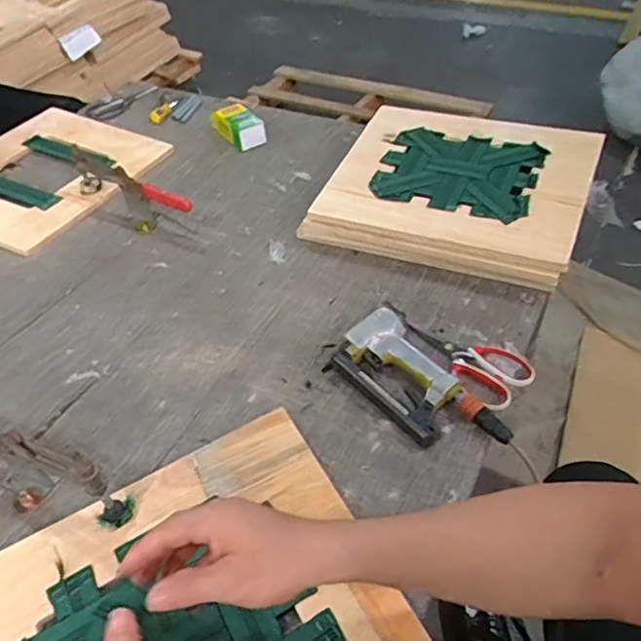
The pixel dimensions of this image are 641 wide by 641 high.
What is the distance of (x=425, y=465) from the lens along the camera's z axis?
27.15 inches

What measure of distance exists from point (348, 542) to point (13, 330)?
0.731 metres

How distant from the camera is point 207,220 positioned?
3.567 ft

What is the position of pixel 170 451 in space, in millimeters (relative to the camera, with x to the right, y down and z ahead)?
(-190, 166, 725)

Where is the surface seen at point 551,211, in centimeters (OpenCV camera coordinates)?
(37.2, -17.5, 91.9)

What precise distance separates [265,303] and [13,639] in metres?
0.531

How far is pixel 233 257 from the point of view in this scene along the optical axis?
1.004 meters

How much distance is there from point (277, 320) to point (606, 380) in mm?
903

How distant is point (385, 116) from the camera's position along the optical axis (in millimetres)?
1142

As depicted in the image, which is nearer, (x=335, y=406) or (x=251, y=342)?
(x=335, y=406)

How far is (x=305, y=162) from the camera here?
1.231m

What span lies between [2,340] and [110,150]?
56.1cm

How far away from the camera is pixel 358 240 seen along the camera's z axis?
953 millimetres

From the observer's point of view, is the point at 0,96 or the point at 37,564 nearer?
the point at 37,564

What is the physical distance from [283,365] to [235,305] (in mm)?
154

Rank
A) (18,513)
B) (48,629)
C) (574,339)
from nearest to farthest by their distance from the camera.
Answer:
(48,629) → (18,513) → (574,339)

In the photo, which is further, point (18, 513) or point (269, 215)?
point (269, 215)

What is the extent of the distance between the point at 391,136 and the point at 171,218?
1.475 feet

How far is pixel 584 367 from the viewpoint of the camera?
140.1cm

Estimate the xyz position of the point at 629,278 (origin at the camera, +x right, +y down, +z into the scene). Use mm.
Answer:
(856, -117, 1581)

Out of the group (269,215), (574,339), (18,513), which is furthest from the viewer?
(574,339)

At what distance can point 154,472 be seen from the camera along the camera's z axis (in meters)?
0.698

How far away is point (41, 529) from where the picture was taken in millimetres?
648
